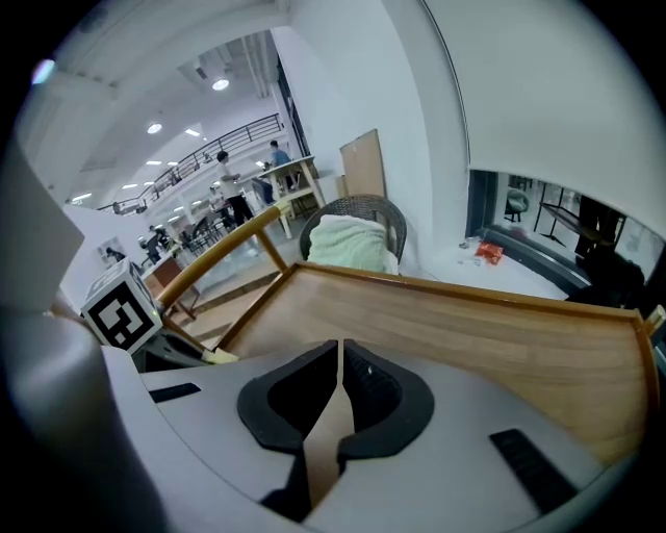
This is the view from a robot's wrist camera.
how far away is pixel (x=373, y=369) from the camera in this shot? The picture puts pixel (x=373, y=369) at a depth of 0.07 meters.
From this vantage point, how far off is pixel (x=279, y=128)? In camera coordinates, pixel (x=279, y=128) has a depth of 4.28 meters.
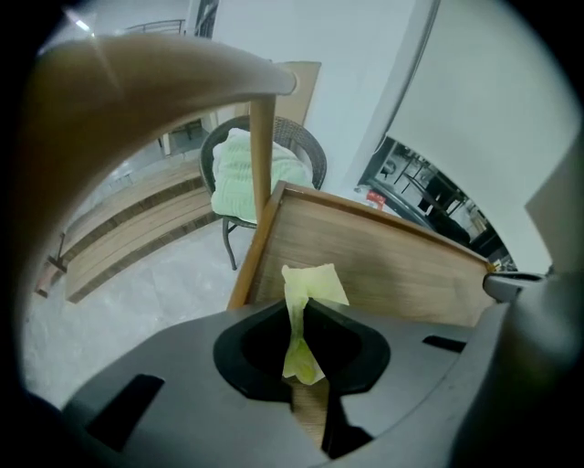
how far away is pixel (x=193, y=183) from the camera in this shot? The picture puts pixel (x=193, y=183) at a depth of 0.93 meters.
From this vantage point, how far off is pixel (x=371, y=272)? In camera coordinates, pixel (x=371, y=272) has a depth of 0.14 meters.
